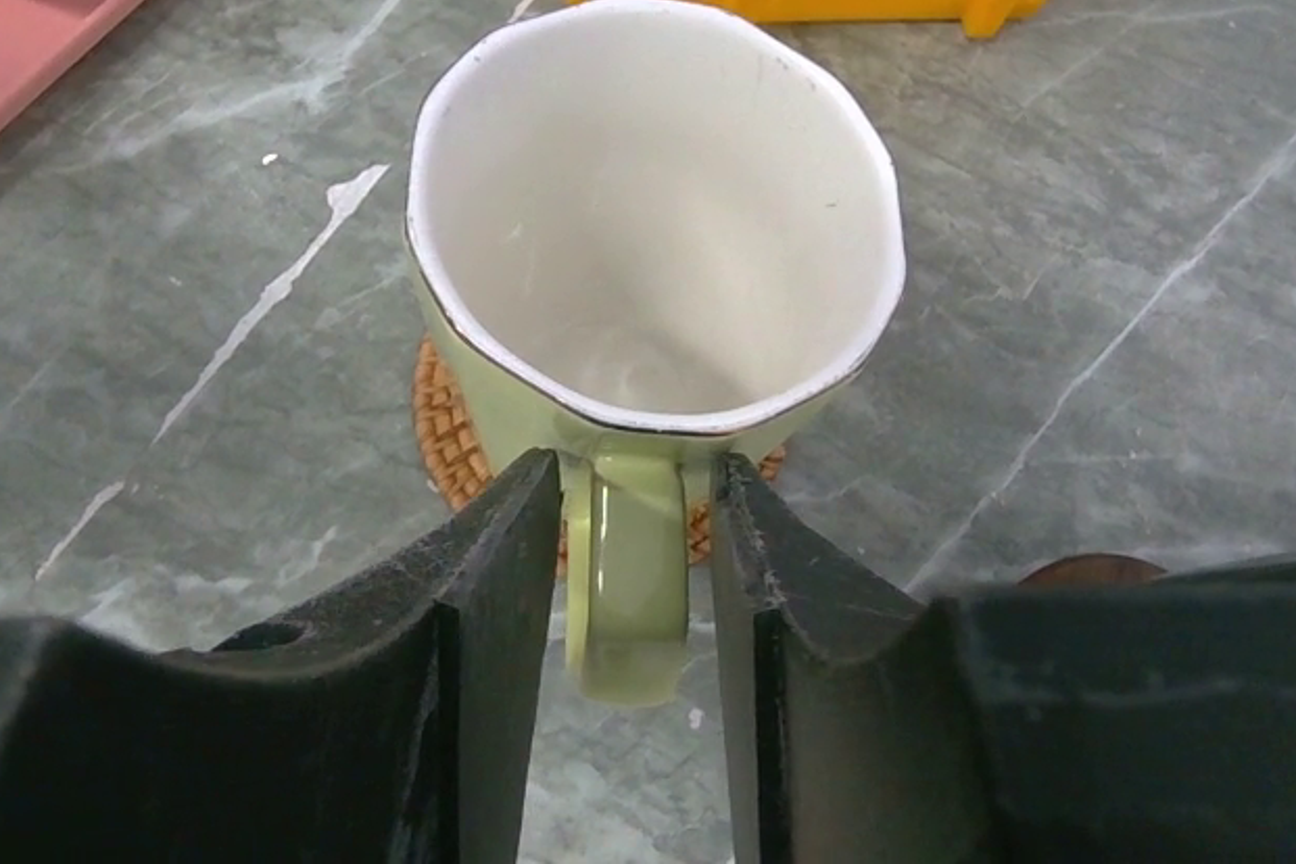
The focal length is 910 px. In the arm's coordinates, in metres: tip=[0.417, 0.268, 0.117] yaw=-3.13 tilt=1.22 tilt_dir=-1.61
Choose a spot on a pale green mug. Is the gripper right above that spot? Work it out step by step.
Pale green mug: pixel (656, 243)
Spot straight below the gripper: (635, 472)
Offset right in the picture ≈ 0.006 m
Offset up in the picture ≈ 0.056 m
Picture right, in the arm's axes = (cos(yaw), sin(yaw)) = (cos(-3.13), sin(-3.13)) = (-1.000, -0.012)
Picture up, in the arm's axes = (-sin(yaw), cos(yaw)) = (0.012, -1.000)
Move = offset right × picture right + offset up × picture up = 0.006 × (-1.000, -0.012) + 0.056 × (0.012, -1.000) = (-0.005, -0.056) m
Target = tip + move = (0.417, 0.268) + (-0.005, -0.056) = (0.412, 0.212) m
Distance to move = √((-0.005)² + (-0.056)²) = 0.056 m
Lined up (within 0.02 m)? 0.056 ≥ 0.02, so no
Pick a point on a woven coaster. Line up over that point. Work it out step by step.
Woven coaster: pixel (453, 458)
Spot straight below the gripper: (635, 472)
Offset right in the picture ≈ -0.041 m
Offset up in the picture ≈ 0.024 m
Picture right, in the arm's axes = (cos(yaw), sin(yaw)) = (cos(-3.13), sin(-3.13)) = (-1.000, -0.012)
Picture up, in the arm's axes = (-sin(yaw), cos(yaw)) = (0.012, -1.000)
Move = offset right × picture right + offset up × picture up = -0.041 × (-1.000, -0.012) + 0.024 × (0.012, -1.000) = (0.041, -0.024) m
Target = tip + move = (0.417, 0.268) + (0.041, -0.024) = (0.458, 0.244) m
Distance to move = √(0.041² + (-0.024)²) = 0.048 m
Lined up before moving (within 0.02 m)? 0.048 ≥ 0.02, so no
